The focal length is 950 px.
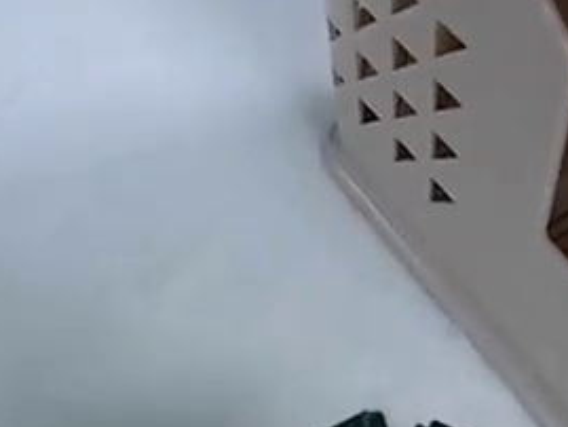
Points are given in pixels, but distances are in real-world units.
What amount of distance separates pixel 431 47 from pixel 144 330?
0.107 meters

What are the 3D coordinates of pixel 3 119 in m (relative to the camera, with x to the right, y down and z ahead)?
(-0.081, -0.027, 0.305)

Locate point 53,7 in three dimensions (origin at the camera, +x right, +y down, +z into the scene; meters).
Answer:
(-0.073, -0.066, 0.337)

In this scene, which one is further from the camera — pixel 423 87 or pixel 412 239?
pixel 412 239

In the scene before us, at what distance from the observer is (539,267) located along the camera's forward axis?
196 mm

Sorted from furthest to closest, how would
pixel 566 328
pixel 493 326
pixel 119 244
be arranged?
pixel 119 244
pixel 493 326
pixel 566 328

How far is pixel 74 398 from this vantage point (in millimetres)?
241

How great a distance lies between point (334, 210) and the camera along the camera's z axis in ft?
0.897

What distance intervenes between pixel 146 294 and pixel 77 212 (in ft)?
0.118

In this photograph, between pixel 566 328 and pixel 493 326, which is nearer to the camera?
pixel 566 328

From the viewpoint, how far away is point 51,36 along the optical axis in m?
0.327

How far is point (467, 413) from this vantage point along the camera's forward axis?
0.750 ft

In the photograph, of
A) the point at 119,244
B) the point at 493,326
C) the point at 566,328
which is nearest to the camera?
the point at 566,328

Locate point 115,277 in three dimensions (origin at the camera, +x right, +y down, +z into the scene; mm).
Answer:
(-44, 17, 264)

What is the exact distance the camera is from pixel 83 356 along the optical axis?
0.817ft

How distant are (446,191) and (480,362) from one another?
45 mm

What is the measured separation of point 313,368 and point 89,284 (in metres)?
0.065

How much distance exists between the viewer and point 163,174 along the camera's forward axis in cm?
28.6

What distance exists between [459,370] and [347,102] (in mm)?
77

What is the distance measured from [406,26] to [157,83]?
0.403ft

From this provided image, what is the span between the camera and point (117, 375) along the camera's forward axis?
0.803 ft

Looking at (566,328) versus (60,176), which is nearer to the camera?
(566,328)

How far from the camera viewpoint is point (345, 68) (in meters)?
0.248
